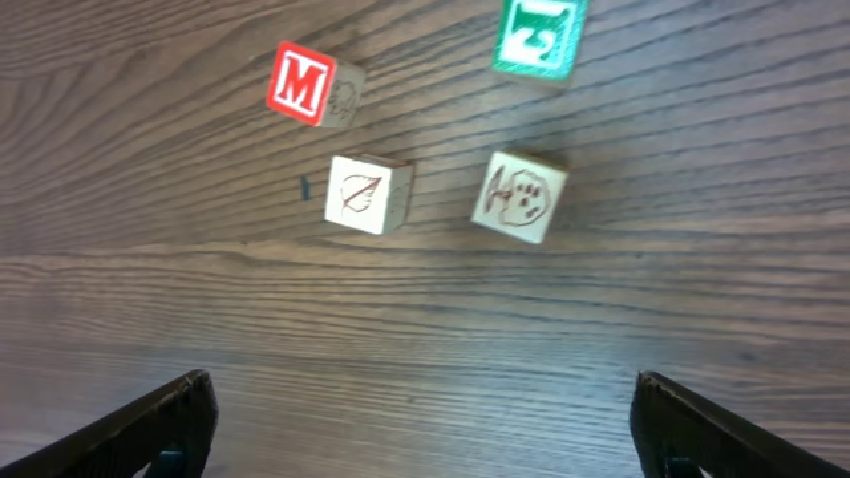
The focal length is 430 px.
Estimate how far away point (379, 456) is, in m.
0.26
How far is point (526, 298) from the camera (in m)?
0.21
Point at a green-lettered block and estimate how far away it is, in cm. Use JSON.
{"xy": [541, 28], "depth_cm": 15.5}
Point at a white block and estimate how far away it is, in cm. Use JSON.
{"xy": [523, 181], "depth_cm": 16.9}
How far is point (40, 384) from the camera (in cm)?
36.4
